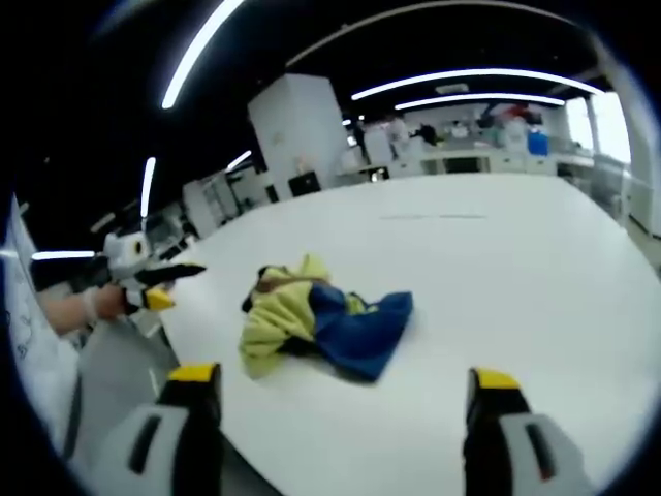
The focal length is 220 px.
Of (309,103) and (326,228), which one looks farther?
(309,103)

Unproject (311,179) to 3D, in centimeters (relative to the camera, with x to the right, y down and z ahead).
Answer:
(-38.6, -118.3, 274.0)

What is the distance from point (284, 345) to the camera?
0.868 ft

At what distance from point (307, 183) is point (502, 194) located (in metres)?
2.545

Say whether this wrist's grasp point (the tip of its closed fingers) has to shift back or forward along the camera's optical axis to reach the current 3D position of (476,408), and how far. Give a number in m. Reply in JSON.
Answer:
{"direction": "back", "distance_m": 0.065}

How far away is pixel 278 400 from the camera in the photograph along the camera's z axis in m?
0.191

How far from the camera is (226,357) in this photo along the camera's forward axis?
268 millimetres

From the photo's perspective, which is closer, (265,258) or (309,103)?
(265,258)

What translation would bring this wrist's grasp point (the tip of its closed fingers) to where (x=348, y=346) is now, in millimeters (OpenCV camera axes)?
(-3, 26, 82)

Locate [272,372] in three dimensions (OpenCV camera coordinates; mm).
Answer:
(-81, 126, 227)

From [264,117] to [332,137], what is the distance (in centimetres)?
115.6

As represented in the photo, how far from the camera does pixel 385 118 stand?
493.5cm

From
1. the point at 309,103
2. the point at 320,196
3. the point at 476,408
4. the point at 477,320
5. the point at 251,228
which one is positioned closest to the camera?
the point at 476,408

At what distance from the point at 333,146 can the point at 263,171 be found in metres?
1.283

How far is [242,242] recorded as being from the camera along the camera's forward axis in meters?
0.862

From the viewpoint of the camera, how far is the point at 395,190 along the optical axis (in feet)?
2.871

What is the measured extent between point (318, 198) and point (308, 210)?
0.254m

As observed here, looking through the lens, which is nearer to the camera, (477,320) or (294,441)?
(294,441)

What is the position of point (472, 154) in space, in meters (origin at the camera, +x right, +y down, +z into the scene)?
(1.483, -1.259, 1.853)

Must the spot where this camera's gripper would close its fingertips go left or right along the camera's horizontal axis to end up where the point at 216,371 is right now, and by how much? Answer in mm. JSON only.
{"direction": "left", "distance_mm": 76}

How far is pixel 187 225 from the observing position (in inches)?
177.80

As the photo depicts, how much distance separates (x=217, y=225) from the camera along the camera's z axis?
5272mm

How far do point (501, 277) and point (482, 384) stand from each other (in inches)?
9.39

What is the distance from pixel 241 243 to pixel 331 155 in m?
2.588

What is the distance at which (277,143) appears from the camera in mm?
2821

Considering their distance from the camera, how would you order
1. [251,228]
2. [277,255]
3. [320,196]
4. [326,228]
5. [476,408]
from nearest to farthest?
1. [476,408]
2. [277,255]
3. [326,228]
4. [251,228]
5. [320,196]

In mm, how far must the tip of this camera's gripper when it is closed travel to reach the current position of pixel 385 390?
81
